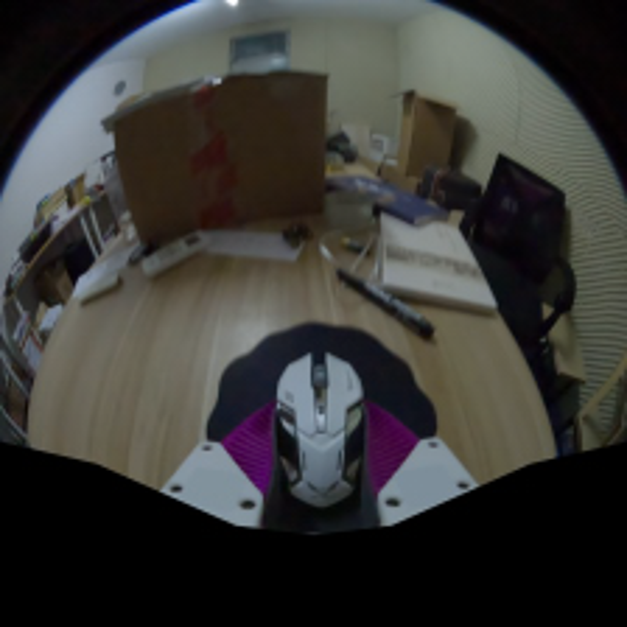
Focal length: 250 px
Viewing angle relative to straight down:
44°
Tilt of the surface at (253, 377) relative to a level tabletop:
1°
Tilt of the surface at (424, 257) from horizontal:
1°
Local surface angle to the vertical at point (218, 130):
1°
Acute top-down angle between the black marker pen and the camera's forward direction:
40°
